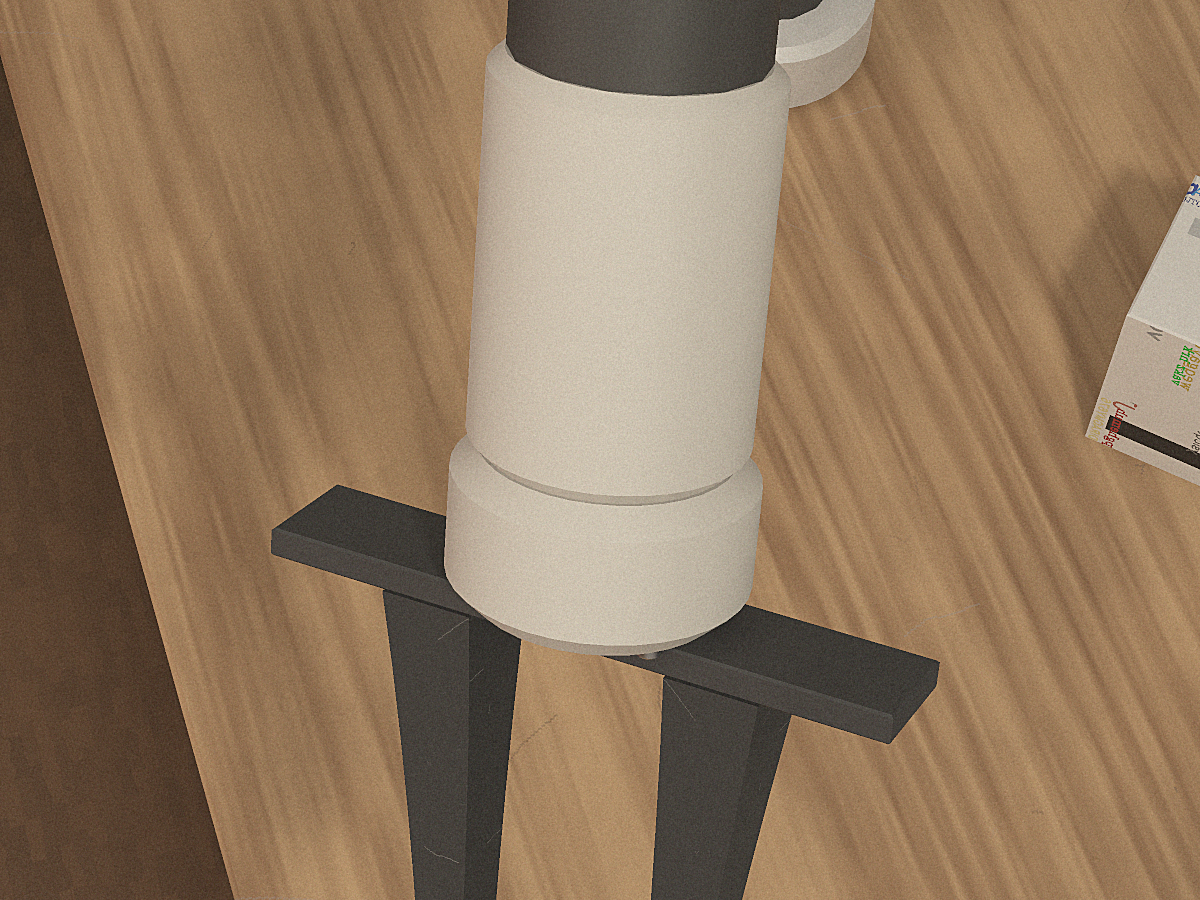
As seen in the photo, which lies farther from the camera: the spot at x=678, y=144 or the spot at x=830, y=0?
the spot at x=830, y=0
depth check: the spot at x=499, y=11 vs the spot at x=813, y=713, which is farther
the spot at x=499, y=11
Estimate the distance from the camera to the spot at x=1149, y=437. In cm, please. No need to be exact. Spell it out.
ninety-two centimetres
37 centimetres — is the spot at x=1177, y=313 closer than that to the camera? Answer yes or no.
no
